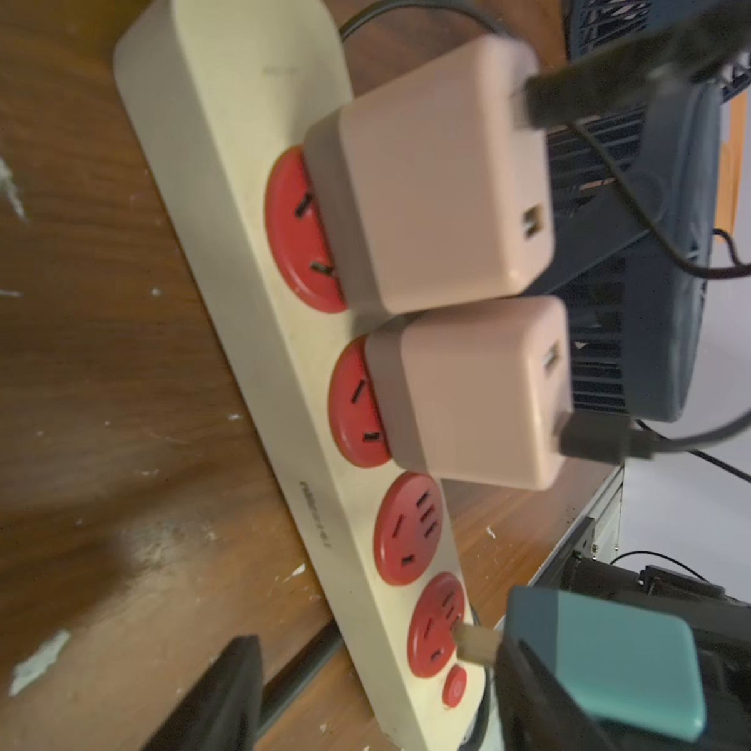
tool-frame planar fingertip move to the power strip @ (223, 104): left by 1.3 inches, up by 4.0 inches
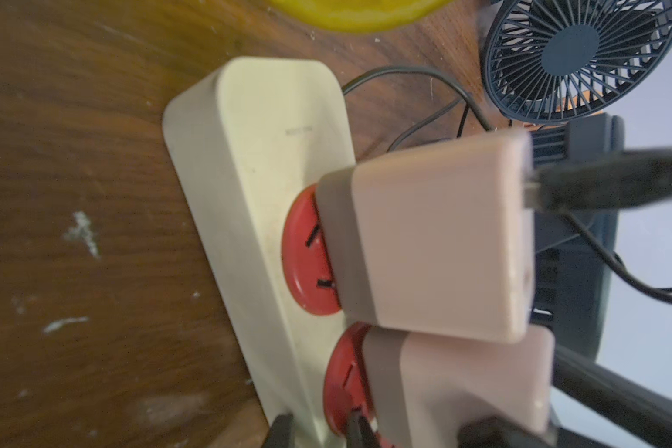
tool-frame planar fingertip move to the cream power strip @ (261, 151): left by 0.6 inches, up by 3.0 inches
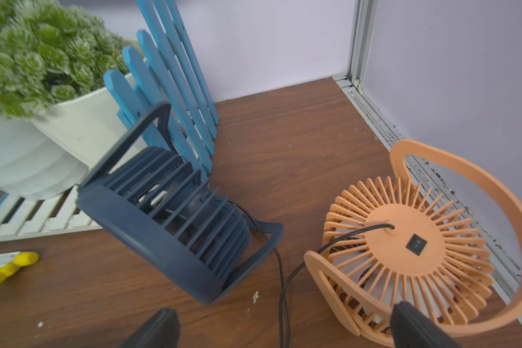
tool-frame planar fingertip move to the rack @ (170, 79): left by 4.9 inches, up by 3.3 inches
